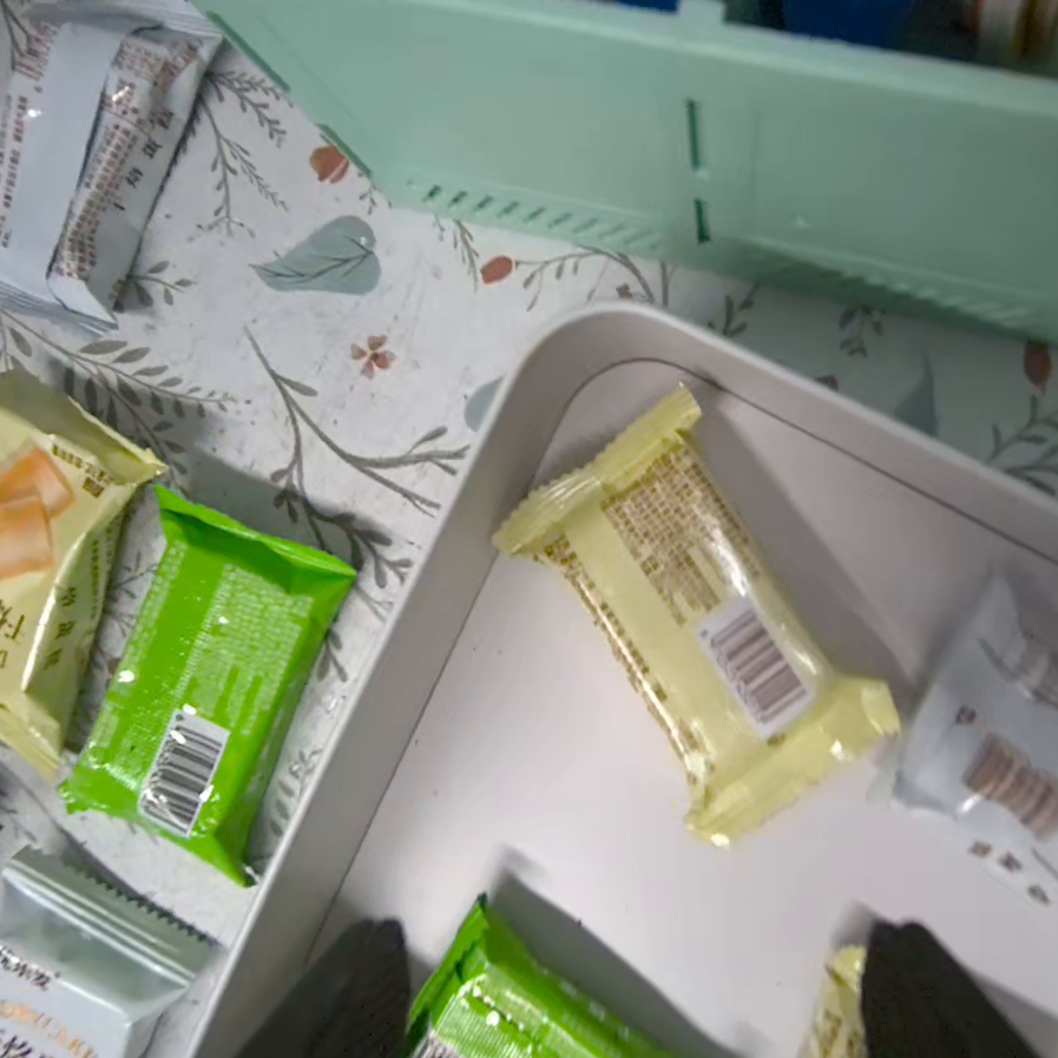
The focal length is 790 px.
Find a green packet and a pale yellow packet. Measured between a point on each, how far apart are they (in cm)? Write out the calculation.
Green packet: pixel (241, 606), depth ≈ 19.2 cm
Pale yellow packet: pixel (52, 474), depth ≈ 19.5 cm
Difference in the image plane ≈ 5.6 cm
Depth difference = 19.5 - 19.2 = 0.3 cm
Straight-line distance = √(difference in the image plane² + depth difference²) = √(5.6² + 0.3²) = 5.6 cm
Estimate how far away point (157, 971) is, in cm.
19.5
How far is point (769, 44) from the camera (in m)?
0.10
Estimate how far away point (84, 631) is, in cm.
20.2
